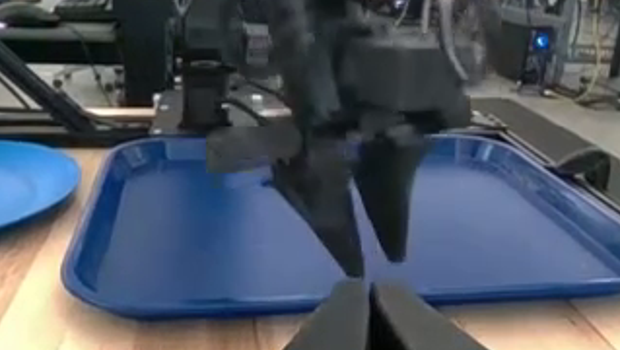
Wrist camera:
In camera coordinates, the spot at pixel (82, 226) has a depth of 0.47 meters.
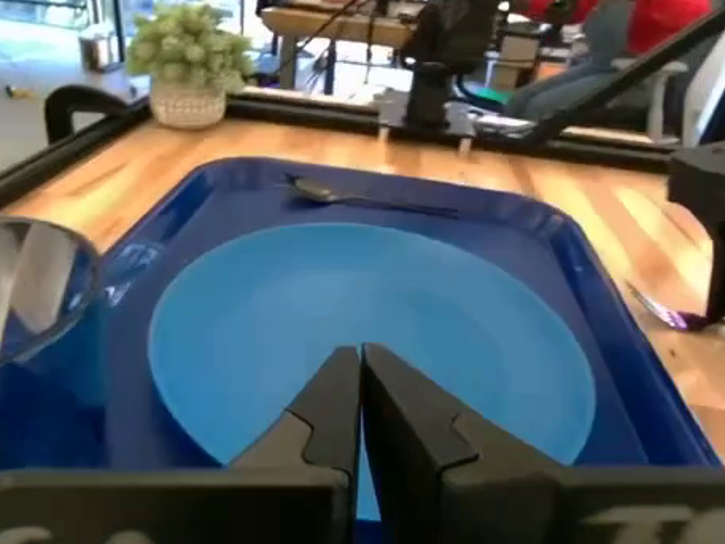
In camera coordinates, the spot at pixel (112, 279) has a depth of 0.32 meters.
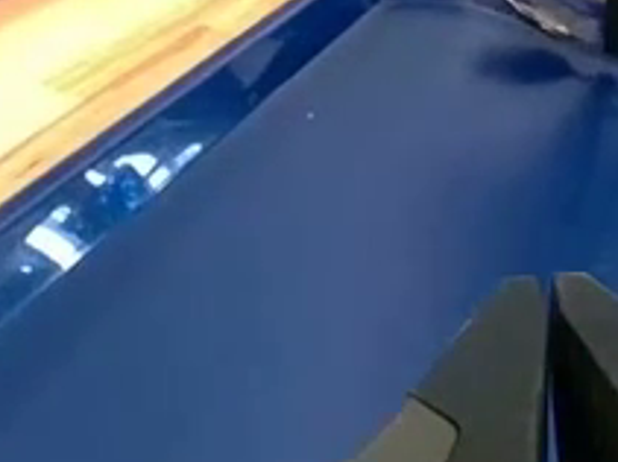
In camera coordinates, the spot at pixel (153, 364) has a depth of 0.29 meters.
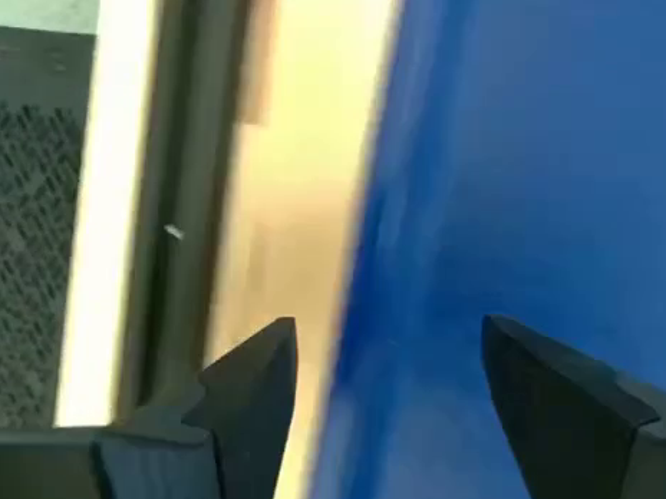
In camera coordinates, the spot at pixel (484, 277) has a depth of 0.13 meters.
